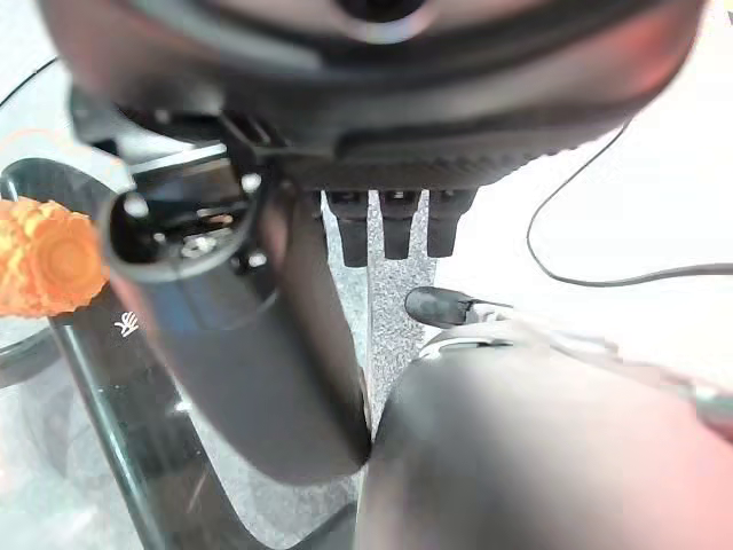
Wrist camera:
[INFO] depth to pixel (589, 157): 22.4 in
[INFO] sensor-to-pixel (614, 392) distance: 3.6 in
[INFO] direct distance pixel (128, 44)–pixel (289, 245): 1.2 in
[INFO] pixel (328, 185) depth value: 3.0 in
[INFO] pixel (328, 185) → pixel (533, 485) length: 3.2 in
